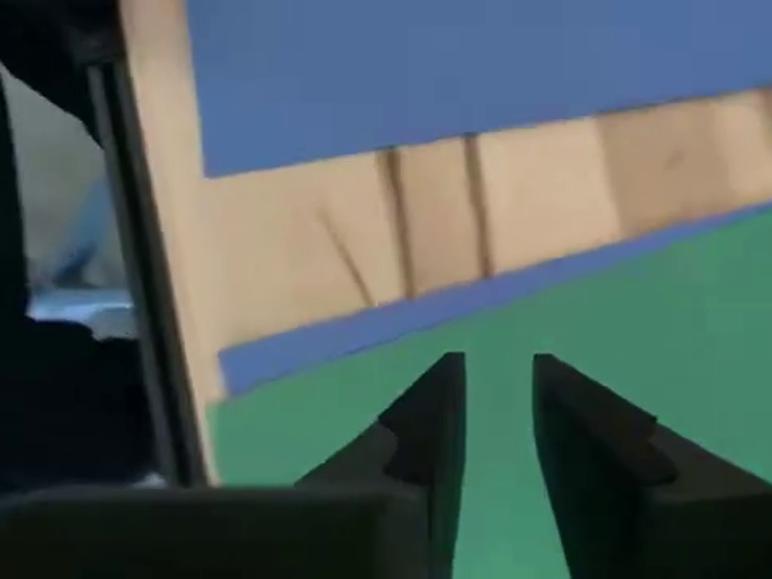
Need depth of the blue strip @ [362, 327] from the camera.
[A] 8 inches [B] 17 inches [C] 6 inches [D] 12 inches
[A] 8 inches

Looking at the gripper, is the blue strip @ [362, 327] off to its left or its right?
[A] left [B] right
[A] left

